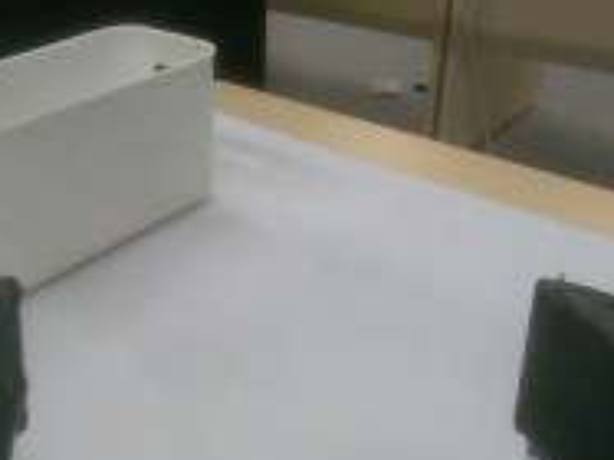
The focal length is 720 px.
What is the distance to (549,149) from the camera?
6.668ft

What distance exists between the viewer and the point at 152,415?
0.972 ft

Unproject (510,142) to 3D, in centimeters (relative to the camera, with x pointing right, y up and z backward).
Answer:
(54.6, 23.5, -206.9)

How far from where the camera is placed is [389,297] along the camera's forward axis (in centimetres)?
37.1

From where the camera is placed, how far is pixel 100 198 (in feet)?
1.239

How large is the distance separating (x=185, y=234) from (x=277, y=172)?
0.314ft

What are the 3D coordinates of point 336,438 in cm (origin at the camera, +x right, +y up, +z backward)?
(1.1, -8.5, -29.0)

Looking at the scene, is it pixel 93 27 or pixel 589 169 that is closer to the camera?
pixel 93 27

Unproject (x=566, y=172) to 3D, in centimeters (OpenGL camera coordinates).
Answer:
(64.2, 14.1, -191.4)

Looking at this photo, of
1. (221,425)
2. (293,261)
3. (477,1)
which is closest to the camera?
(221,425)

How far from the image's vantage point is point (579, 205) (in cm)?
48.9

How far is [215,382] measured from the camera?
1.031 ft

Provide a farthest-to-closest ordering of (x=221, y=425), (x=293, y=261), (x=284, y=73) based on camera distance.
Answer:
(x=284, y=73) > (x=293, y=261) > (x=221, y=425)

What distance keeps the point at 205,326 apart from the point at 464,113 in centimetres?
167.4

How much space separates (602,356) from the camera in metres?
0.086

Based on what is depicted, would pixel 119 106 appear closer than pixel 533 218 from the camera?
Yes

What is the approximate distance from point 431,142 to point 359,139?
5.6 cm

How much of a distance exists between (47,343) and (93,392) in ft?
0.150

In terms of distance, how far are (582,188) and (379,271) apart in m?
0.193

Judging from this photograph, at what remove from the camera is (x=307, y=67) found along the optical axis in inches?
100.84

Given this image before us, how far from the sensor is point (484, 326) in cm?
35.3

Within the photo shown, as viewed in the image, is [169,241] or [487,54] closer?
[169,241]

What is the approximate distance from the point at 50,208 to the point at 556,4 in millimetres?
1573
